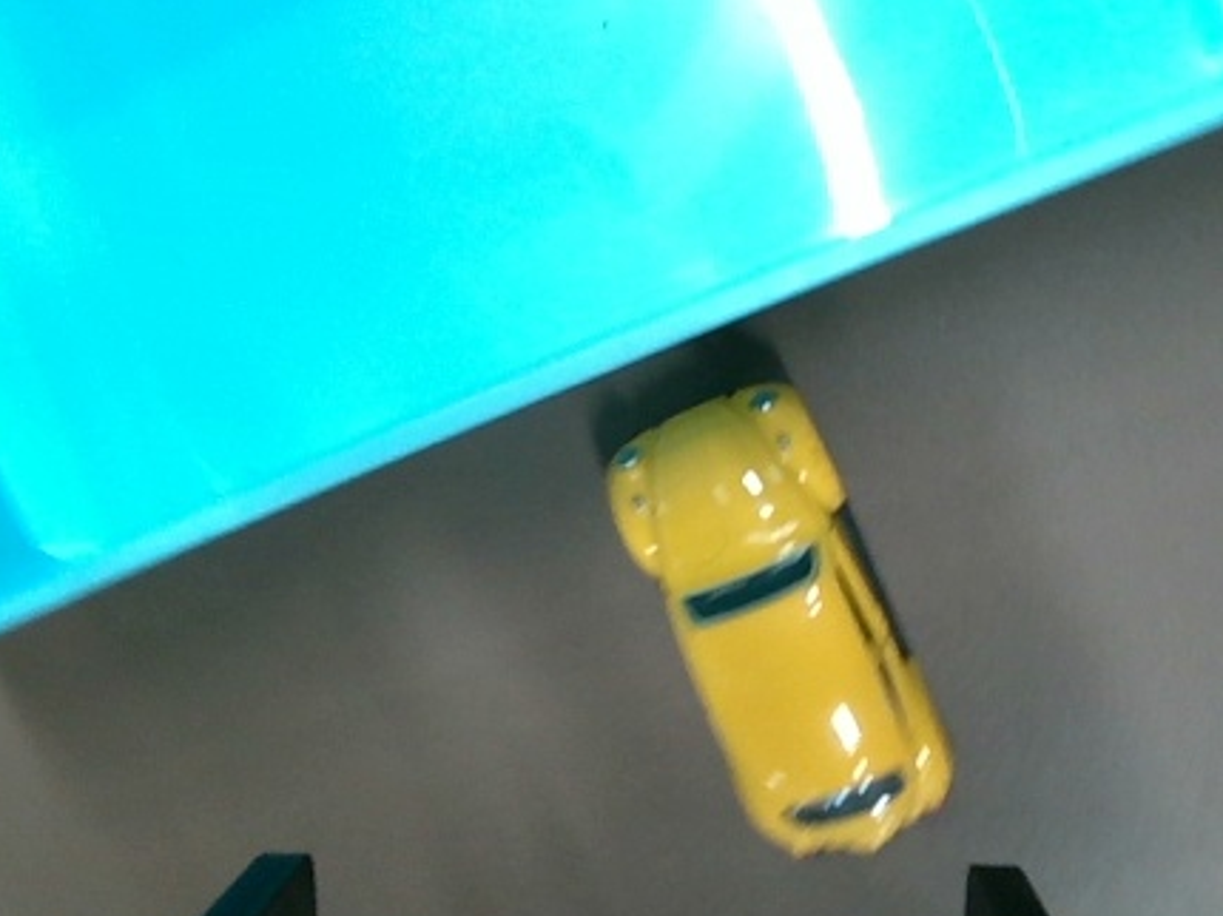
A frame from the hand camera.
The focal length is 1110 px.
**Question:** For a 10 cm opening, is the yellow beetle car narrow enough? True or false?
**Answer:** True

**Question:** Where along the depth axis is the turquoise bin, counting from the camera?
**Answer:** About 25 cm

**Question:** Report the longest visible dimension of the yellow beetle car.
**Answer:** About 10 cm

